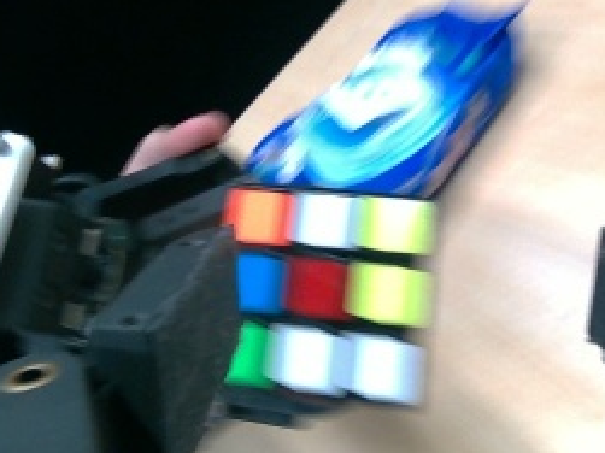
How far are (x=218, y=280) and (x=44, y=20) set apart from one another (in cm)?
86.7

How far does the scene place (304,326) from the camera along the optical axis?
14.2 centimetres

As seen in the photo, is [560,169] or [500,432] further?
[560,169]

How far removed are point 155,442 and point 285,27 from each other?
102.8 cm

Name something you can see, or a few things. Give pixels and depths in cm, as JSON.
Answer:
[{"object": "blue packet", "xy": [394, 107], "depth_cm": 33.4}]

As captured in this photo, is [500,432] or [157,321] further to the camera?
[500,432]

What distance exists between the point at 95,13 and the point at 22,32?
0.105 meters

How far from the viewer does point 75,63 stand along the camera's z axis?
0.846m

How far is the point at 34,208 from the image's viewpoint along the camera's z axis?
18.5 centimetres

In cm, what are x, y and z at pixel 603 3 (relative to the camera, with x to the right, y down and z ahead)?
(19.8, -14.7, 31.9)

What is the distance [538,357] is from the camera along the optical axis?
8.65 inches

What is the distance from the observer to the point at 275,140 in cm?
36.8

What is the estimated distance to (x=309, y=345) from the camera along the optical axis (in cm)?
13.9

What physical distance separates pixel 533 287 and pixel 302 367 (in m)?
0.151

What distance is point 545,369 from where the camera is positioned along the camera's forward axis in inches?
8.46

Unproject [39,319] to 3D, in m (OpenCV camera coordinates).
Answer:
(-0.087, 0.031, 0.187)

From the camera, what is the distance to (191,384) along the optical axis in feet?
0.257

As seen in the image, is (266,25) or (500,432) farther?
(266,25)
